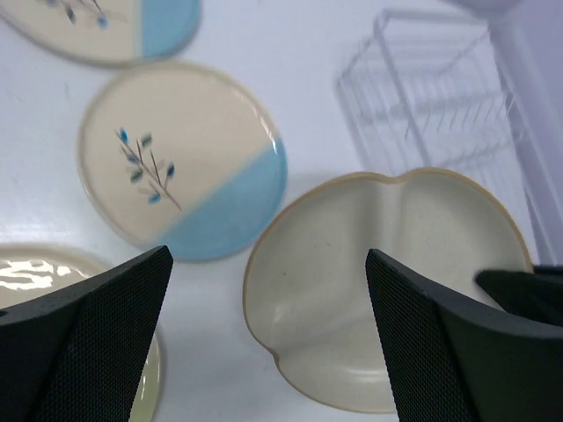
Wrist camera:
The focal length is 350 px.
Q: What depth does the camera see the spot at (x=321, y=285) at? (in cm) Format: JSON
A: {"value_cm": 26}
Q: Distance of the spot at (x=200, y=62) from the lens? (in cm) Format: JSON
A: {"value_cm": 38}
Q: hey which is further back, the spot at (x=365, y=382) or the spot at (x=271, y=391)
Format: JSON
A: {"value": "spot at (x=271, y=391)"}
Q: ok so the spot at (x=296, y=202) and the spot at (x=242, y=49), which one is further away from the camera in this shot
Format: JSON
A: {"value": "spot at (x=242, y=49)"}
Q: How far from the camera would you say the spot at (x=40, y=207) is? (in cm) Format: JSON
A: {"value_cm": 28}
Q: how far the spot at (x=242, y=49) from the spot at (x=200, y=62)
(in cm) Format: JSON
A: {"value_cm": 6}
